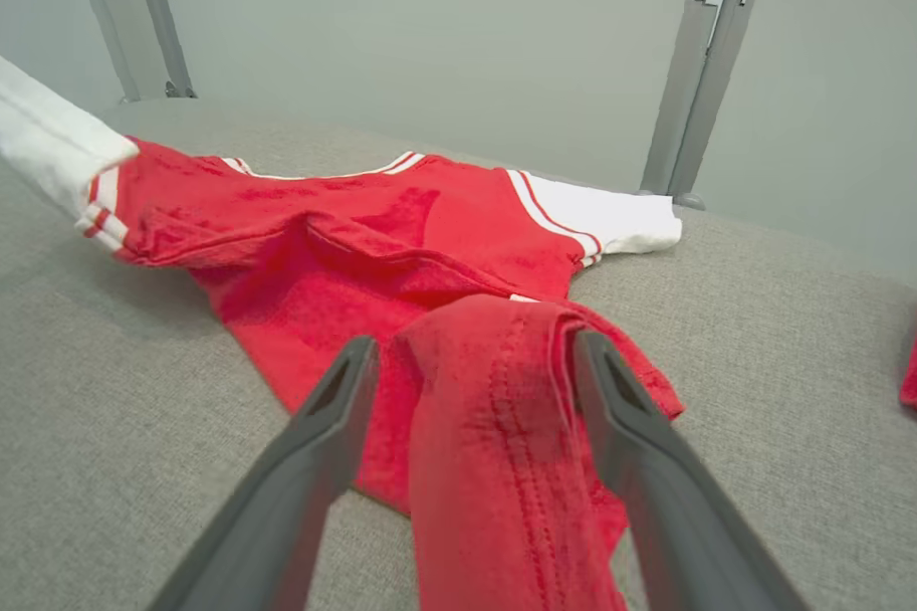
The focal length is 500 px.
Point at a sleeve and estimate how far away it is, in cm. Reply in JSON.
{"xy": [613, 221], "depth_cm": 30.7}
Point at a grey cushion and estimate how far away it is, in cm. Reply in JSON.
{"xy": [50, 414], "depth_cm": 21.2}
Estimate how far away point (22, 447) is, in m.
0.20
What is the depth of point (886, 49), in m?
0.48
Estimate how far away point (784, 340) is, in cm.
24.7
